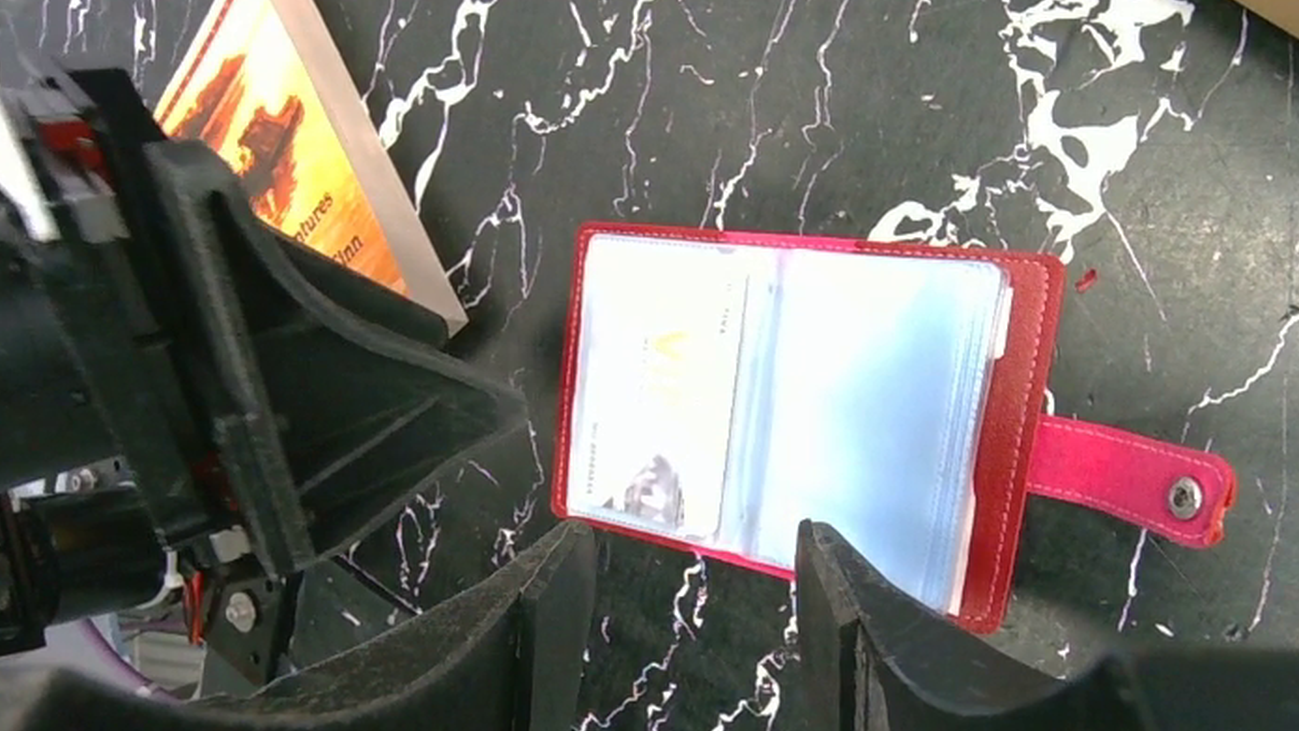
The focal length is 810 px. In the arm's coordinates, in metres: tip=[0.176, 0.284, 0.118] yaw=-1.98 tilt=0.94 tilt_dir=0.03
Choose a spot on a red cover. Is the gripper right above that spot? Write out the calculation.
Red cover: at (1013, 402)
Going straight down, the gripper lands at: (865, 489)
Error right in the picture ~ 0.039 m
Error up in the picture ~ 0.025 m
Picture right, in the arm's axes = (cos(yaw), sin(yaw)) = (cos(-1.98), sin(-1.98)) = (-0.398, -0.917)
Picture up, in the arm's axes = (-sin(yaw), cos(yaw)) = (0.917, -0.398)
Move = error right * picture right + error up * picture up = 0.039 * (-0.398, -0.917) + 0.025 * (0.917, -0.398) = (0.007, -0.046) m
New position = tip + move = (0.176, 0.284) + (0.007, -0.046) = (0.183, 0.238) m
Distance to move = sqrt(0.007**2 + (-0.046)**2) = 0.047 m
Lined up (within 0.02 m)? 0.047 >= 0.02, so no
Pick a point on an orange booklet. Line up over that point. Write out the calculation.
Orange booklet: at (260, 98)
Going straight down, the gripper lands at: (865, 489)
Error right in the picture ~ -0.252 m
Error up in the picture ~ 0.150 m
Picture right, in the arm's axes = (cos(yaw), sin(yaw)) = (cos(-1.98), sin(-1.98)) = (-0.398, -0.917)
Picture up, in the arm's axes = (-sin(yaw), cos(yaw)) = (0.917, -0.398)
Move = error right * picture right + error up * picture up = -0.252 * (-0.398, -0.917) + 0.150 * (0.917, -0.398) = (0.238, 0.171) m
New position = tip + move = (0.176, 0.284) + (0.238, 0.171) = (0.414, 0.455) m
Distance to move = sqrt(0.238**2 + 0.171**2) = 0.293 m
Already lined up (within 0.02 m)? 0.293 >= 0.02, so no
